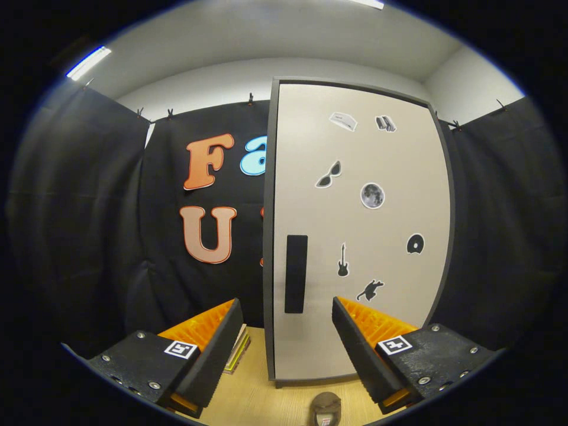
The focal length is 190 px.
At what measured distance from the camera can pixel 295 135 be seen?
0.300 m

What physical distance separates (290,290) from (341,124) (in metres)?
0.329

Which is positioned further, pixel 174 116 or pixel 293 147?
pixel 174 116

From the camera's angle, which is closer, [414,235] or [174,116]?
[414,235]

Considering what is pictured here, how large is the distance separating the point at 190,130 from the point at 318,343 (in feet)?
4.045

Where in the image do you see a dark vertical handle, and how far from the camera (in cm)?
(296, 273), 27.2 cm

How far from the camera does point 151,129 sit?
100.0 cm

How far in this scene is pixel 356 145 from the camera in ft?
0.975

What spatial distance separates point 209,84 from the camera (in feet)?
3.483

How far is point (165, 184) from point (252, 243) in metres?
0.628

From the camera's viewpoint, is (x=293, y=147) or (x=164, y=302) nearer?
(x=293, y=147)

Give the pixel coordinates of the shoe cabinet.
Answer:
(361,237)

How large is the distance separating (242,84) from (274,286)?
1.394m

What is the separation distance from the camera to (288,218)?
0.293 m

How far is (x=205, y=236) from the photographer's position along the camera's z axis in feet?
2.889

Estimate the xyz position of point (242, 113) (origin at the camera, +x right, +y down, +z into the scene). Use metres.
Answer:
(-0.226, -0.635, 0.926)

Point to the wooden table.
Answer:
(261, 396)

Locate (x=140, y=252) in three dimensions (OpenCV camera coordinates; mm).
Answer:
(-861, 263, 907)

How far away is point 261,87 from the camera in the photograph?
1.016 metres

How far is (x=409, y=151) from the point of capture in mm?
294
